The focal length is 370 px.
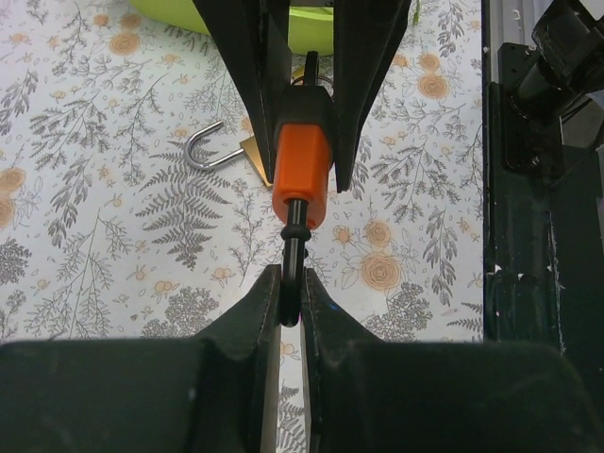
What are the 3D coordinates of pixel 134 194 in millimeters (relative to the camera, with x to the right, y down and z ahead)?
(-175, -38, 403)

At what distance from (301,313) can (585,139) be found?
0.511 metres

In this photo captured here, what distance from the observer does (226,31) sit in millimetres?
117

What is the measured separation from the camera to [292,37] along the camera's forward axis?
17.27 inches

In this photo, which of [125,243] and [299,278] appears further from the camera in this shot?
[125,243]

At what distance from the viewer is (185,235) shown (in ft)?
1.274

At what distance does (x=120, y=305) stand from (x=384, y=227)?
11.06 inches

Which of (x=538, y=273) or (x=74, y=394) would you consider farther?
(x=538, y=273)

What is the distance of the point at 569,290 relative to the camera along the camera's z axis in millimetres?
381

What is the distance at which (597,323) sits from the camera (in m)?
0.370

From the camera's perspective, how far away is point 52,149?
1.374 feet

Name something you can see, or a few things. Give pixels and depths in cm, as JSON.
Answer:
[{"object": "brass padlock", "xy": [250, 154], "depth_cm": 40.9}, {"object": "orange-handled key", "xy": [302, 174], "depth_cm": 12.7}]

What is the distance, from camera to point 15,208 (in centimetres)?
39.2

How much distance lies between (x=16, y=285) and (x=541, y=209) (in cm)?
56.3

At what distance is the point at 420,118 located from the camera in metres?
0.454

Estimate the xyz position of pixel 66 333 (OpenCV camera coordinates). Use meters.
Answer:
(-0.217, 0.099, 0.349)

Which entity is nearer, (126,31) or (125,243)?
(125,243)

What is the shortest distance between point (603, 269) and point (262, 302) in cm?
44.6
